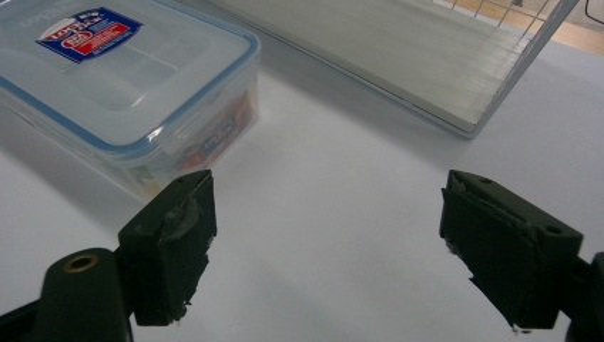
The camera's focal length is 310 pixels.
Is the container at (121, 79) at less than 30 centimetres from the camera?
yes

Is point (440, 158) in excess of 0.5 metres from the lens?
no

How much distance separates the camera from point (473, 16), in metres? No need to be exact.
0.33 metres

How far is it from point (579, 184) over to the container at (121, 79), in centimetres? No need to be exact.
32 centimetres

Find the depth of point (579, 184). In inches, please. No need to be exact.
9 inches

